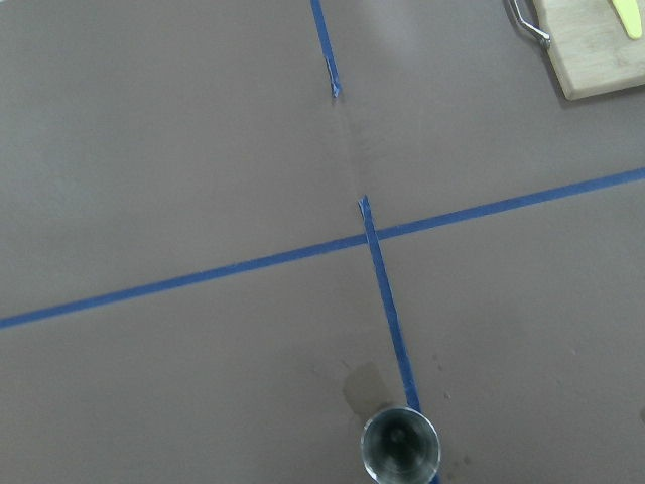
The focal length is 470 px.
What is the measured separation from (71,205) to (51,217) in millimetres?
24

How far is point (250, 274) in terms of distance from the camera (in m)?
0.446

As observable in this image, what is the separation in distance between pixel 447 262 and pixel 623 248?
0.150 meters

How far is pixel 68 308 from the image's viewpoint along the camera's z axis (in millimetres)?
463

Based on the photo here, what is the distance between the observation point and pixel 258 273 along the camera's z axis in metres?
0.445

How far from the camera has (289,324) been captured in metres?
0.429

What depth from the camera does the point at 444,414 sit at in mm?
391

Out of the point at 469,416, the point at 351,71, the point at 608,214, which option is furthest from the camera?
the point at 351,71

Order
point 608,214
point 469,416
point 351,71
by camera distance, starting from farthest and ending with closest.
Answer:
point 351,71 > point 608,214 > point 469,416

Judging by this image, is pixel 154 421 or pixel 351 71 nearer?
pixel 154 421

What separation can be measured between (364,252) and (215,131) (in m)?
0.205

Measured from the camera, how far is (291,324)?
42.8cm

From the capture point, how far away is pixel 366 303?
42.4cm

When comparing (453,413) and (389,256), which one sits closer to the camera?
(453,413)

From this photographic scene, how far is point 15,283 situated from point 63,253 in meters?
0.058

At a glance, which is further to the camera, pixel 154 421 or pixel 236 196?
pixel 236 196

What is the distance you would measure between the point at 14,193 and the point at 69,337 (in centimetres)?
17.7

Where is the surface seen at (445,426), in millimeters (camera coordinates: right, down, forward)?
(102, 151, 389)

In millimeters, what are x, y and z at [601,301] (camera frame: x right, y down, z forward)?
(236, 49, 398)

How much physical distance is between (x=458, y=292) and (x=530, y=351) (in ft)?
0.248

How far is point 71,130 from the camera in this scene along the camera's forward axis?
1.694 ft

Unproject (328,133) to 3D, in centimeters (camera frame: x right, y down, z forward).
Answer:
(0.5, -11.2, 47.4)

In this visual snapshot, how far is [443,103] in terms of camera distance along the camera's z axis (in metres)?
0.466
